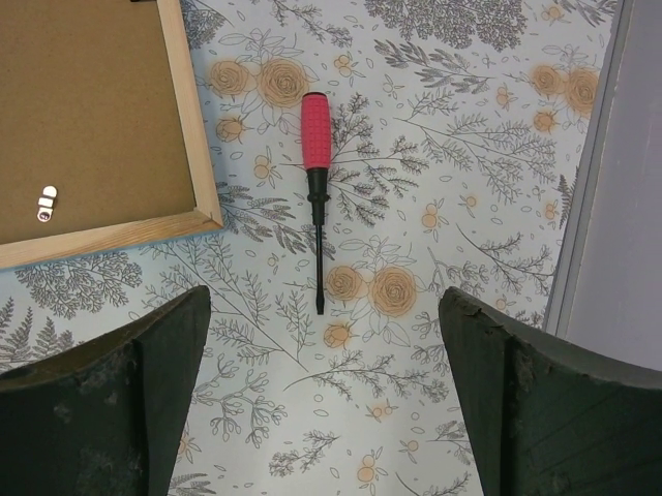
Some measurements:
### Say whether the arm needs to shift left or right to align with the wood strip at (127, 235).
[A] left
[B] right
[A] left

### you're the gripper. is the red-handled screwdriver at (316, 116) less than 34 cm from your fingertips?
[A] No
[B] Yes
[B] Yes

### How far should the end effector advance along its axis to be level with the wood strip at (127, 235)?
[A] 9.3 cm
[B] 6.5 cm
[A] 9.3 cm

